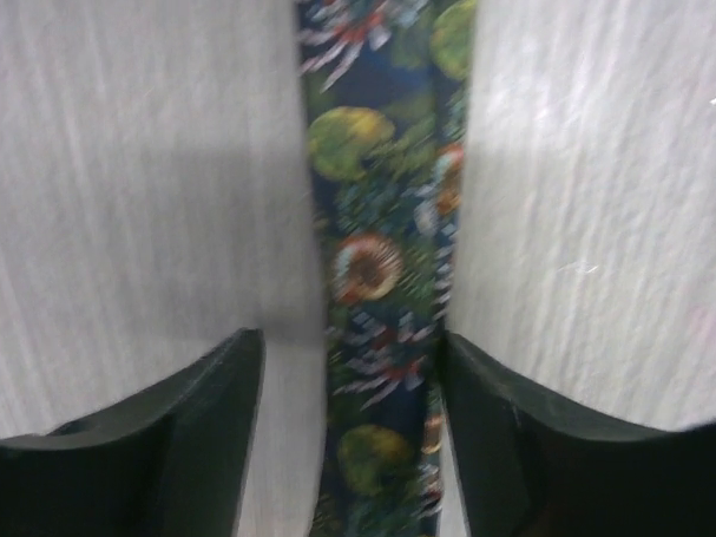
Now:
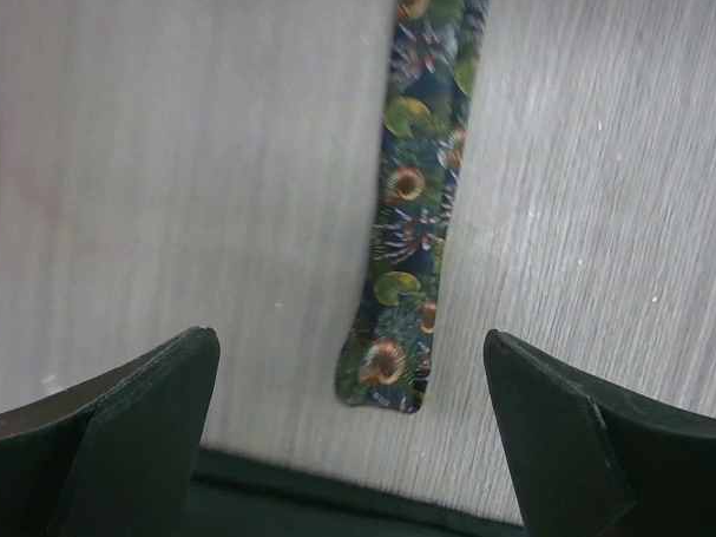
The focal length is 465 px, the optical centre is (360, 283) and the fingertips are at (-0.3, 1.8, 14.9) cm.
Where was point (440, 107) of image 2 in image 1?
[412, 120]
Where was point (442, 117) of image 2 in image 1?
[419, 138]
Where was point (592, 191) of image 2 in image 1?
[693, 220]
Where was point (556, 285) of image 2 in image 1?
[620, 365]
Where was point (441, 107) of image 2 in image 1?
[414, 120]
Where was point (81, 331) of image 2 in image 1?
out of view
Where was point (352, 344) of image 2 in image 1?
out of view
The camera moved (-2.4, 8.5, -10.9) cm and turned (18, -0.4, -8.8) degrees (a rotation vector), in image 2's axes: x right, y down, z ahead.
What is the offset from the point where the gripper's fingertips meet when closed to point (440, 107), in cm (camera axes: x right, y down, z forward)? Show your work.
Match in image 1: (412, 120)
Lens distortion: small
With the camera's turn undone = (412, 120) rotated by (-18, 0.4, 8.8) degrees = (425, 281)
Disparity in y = 281 − 107 = 174 px
Pixels from centre = 281 − 283 = -2 px
Depth = (focal length × move down − pixels from centre × move ahead) ÷ disparity = (465 × 8.5 − (-2) × (-10.9)) ÷ 174 = (3952.5 − 21.8) ÷ 174 = 3930.7 ÷ 174 = 22.6 cm
Right of the camera = (x − centre x) × depth ÷ focal length = (440 − 360) × 22.6 ÷ 465 = 3.9 cm
Down from the camera = (y − centre y) × depth ÷ focal length = (107 − 283) × 22.6 ÷ 465 = -8.6 cm
Offset = (right, down, depth) − fingertips = (3.9, -8.6, 22.6) − (-0.3, 1.8, 14.9) = (4.2, -10.4, 7.7) cm
Between the fingers? no
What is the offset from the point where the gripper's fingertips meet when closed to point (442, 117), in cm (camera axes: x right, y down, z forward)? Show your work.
Match in image 1: (419, 138)
Lens distortion: small
With the camera's turn undone = (419, 138) rotated by (-18, 0.4, 8.8) degrees = (429, 298)
Disparity in y = 298 − 117 = 181 px
Pixels from centre = 298 − 283 = 15 px
Depth = (focal length × move down − pixels from centre × move ahead) ÷ disparity = (465 × 8.5 − 15 × (-10.9)) ÷ 181 = (3952.5 − (-163.5)) ÷ 181 = 4116 ÷ 181 = 22.7 cm
Right of the camera = (x − centre x) × depth ÷ focal length = (442 − 360) × 22.7 ÷ 465 = 4.0 cm
Down from the camera = (y − centre y) × depth ÷ focal length = (117 − 283) × 22.7 ÷ 465 = -8.1 cm
Offset = (right, down, depth) − fingertips = (4.0, -8.1, 22.7) − (-0.3, 1.8, 14.9) = (4.3, -9.9, 7.8) cm
Between the fingers? no
